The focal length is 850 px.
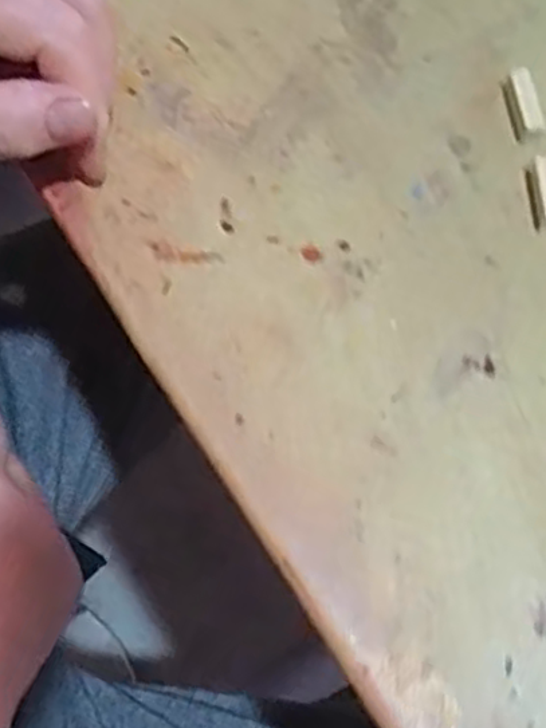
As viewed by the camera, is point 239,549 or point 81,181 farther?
point 239,549

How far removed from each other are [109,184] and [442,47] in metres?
0.137

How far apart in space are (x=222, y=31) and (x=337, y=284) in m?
0.114

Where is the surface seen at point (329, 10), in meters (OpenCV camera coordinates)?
(0.021, -0.133, 0.340)

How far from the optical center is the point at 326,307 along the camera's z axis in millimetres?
286

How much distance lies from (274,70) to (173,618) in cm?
74.1

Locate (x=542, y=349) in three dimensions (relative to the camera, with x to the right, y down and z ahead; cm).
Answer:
(8.8, -0.4, 28.2)

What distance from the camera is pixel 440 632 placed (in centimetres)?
24.3

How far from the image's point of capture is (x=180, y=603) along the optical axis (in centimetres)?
94.1

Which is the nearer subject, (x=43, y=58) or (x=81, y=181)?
(x=43, y=58)

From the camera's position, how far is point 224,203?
300mm

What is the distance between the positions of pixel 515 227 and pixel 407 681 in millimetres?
159

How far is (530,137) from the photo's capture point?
0.313m

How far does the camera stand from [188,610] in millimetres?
939

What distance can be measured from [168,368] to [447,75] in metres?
0.156

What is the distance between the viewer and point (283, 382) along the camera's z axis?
0.272 metres

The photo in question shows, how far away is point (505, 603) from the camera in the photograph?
0.809 feet

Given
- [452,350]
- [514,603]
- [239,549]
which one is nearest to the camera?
[514,603]

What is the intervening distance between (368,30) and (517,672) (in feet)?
0.780

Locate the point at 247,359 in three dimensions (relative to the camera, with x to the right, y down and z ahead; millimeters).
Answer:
(-9, -1, 274)

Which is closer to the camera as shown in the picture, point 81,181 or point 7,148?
point 7,148

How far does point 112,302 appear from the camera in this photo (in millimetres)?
285

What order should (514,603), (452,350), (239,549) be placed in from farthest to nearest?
(239,549) > (452,350) > (514,603)
